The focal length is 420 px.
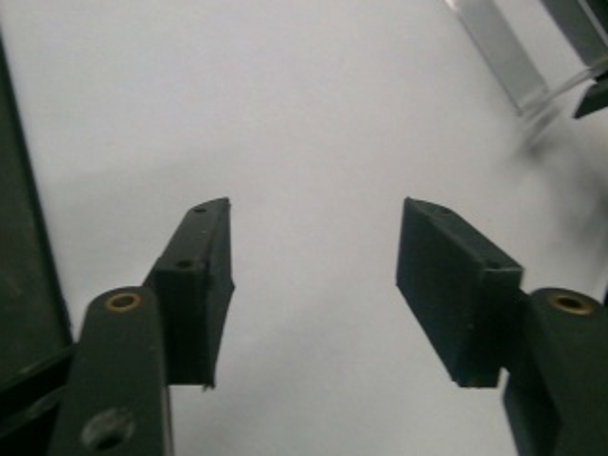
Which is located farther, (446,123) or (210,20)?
(446,123)

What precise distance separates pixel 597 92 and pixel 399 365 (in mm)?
255

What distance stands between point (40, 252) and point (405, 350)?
15.8 centimetres

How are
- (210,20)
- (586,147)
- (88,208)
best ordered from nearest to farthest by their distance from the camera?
(88,208)
(210,20)
(586,147)

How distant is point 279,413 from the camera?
15.2 cm

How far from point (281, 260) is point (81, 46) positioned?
11.5 centimetres

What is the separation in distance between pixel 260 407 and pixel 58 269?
0.273 feet

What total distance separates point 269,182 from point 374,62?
131mm

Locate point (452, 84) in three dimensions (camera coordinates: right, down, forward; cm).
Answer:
(10.9, -10.5, 31.2)

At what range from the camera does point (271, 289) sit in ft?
0.547

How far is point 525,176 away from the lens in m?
0.329

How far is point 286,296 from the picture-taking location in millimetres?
170

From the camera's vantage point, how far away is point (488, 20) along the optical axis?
0.387 m

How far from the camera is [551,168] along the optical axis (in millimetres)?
362

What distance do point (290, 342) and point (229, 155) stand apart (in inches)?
3.23

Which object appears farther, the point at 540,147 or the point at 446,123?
the point at 540,147

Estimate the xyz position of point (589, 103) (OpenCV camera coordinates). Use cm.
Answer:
(20.4, -8.9, 30.9)

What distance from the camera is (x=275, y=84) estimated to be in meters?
0.207

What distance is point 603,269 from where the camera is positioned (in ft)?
1.165

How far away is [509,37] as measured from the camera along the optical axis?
1.314 ft

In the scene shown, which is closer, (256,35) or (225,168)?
(225,168)

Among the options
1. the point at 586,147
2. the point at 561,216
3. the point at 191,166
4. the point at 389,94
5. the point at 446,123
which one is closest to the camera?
the point at 191,166

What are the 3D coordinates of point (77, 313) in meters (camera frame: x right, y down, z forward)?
(-0.070, 0.027, 0.123)
